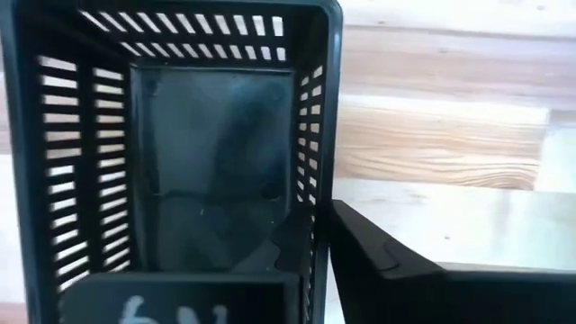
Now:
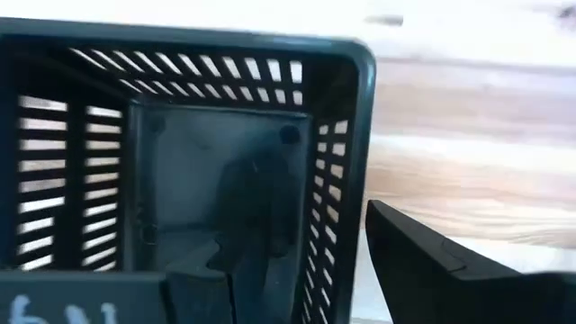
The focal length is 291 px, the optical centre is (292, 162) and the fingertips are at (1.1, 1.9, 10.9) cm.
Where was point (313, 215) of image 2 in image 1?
[298, 170]
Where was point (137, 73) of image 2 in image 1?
[137, 34]
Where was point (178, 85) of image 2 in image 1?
[174, 45]
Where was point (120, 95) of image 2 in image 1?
[121, 59]
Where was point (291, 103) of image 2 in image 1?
[275, 60]
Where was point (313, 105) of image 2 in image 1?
[295, 60]
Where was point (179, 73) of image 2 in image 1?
[175, 32]
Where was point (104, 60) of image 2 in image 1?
[109, 22]
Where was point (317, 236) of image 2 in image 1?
[302, 187]
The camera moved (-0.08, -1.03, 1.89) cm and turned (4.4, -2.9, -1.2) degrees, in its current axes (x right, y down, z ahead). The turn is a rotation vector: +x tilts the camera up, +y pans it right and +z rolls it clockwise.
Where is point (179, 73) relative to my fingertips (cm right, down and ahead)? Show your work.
Same point in image 1: (175, 32)
Lens distortion: small
With the camera's turn undone = (175, 32) rotated by (-4.4, 2.9, 1.2) degrees = (197, 58)
Shift in x = 197 - 179 = 18 px
Pixels from centre = 197 - 292 = -95 px
Depth = (focal length * move right - pixels from centre * move ahead) / shift = (291 * (-0.08) - (-95) * 1.89) / 18 = (-23.28 - (-179.55)) / 18 = 156.27 / 18 = 8.7 cm
Right of the camera = (x - centre x) * depth / focal length = (179 - 292) * 8.7 / 291 = -3.4 cm
Down from the camera = (y - centre y) * depth / focal length = (73 - 162) * 8.7 / 291 = -2.7 cm
Offset = (right, down, depth) - fingertips = (-3.4, -2.7, 8.7) - (1.1, 1.9, 10.9) = (-4.5, -4.6, -2.2) cm
Between the fingers? no
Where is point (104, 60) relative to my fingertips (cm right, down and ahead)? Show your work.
Same point in image 1: (109, 22)
Lens distortion: small
With the camera's turn undone = (109, 22) rotated by (-4.4, 2.9, 1.2) degrees = (137, 49)
Shift in x = 137 - 104 = 33 px
Pixels from centre = 137 - 292 = -155 px
Depth = (focal length * move right - pixels from centre * move ahead) / shift = (291 * (-0.08) - (-155) * 1.89) / 33 = (-23.28 - (-292.95)) / 33 = 269.67 / 33 = 8.2 cm
Right of the camera = (x - centre x) * depth / focal length = (104 - 292) * 8.2 / 291 = -5.3 cm
Down from the camera = (y - centre y) * depth / focal length = (60 - 162) * 8.2 / 291 = -2.9 cm
Offset = (right, down, depth) - fingertips = (-5.3, -2.9, 8.2) - (1.1, 1.9, 10.9) = (-6.4, -4.8, -2.7) cm
Between the fingers? no
